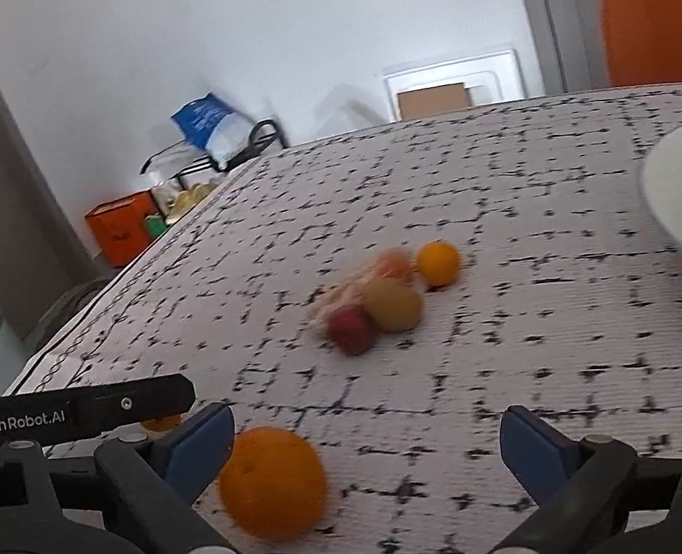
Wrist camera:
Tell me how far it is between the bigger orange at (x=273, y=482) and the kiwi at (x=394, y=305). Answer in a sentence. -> Taking depth into account, the bigger orange at (x=273, y=482) and the kiwi at (x=394, y=305) are 4.3 in apart.
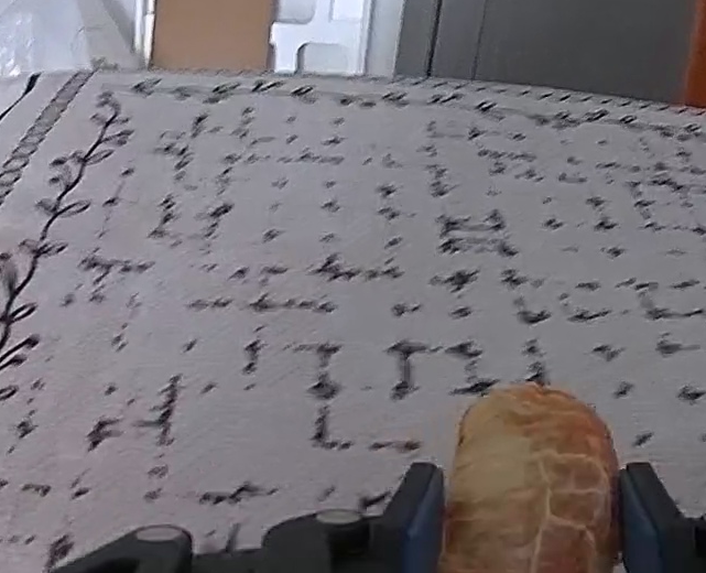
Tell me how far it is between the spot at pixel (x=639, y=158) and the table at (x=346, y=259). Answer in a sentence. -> Taking depth into account, the spot at pixel (x=639, y=158) and the table at (x=346, y=259) are 6.8 in apart.
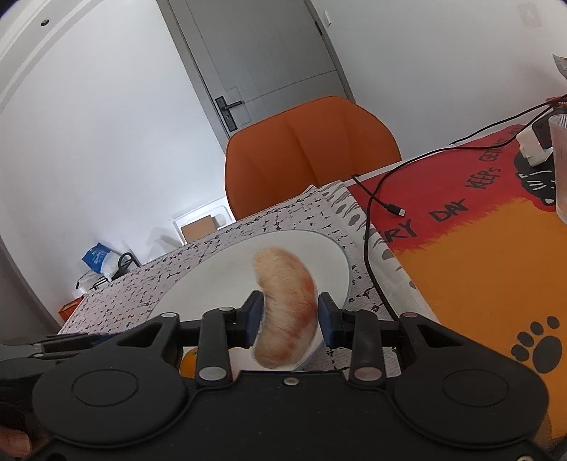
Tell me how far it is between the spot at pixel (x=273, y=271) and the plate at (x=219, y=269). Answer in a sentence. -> Taking depth into account, the spot at pixel (x=273, y=271) and the plate at (x=219, y=269) are 6.5 in apart.
